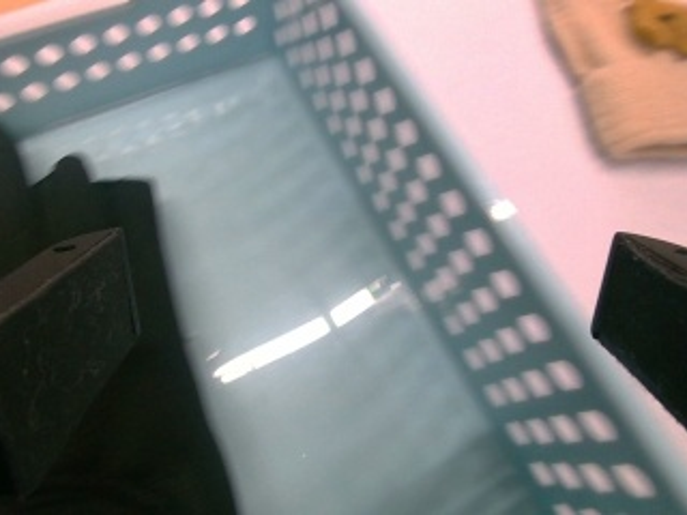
Order the point at [524, 26] and the point at [76, 52] by distance to the camera: which is closest?
Answer: the point at [76, 52]
Order the point at [542, 232] and the point at [108, 213] by distance to the camera: which is closest?
Answer: the point at [108, 213]
Order the point at [95, 140] and the black glove located at [9, 215] by distance to the camera: which is closest?
Answer: the black glove located at [9, 215]
